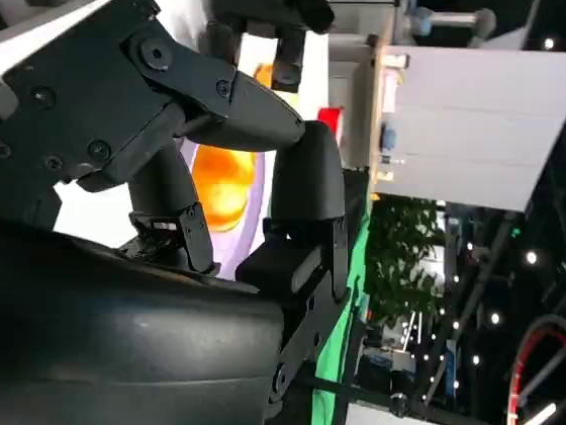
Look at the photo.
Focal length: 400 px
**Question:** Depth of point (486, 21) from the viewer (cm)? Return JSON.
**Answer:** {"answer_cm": 242.9}

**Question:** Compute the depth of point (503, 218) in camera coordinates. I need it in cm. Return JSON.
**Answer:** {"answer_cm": 419.1}

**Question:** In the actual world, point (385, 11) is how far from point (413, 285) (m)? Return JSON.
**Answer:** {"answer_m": 2.673}

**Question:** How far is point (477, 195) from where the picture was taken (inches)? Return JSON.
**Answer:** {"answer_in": 96.3}

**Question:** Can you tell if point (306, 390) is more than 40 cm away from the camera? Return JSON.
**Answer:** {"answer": true}

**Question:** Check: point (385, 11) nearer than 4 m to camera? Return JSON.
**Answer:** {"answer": true}

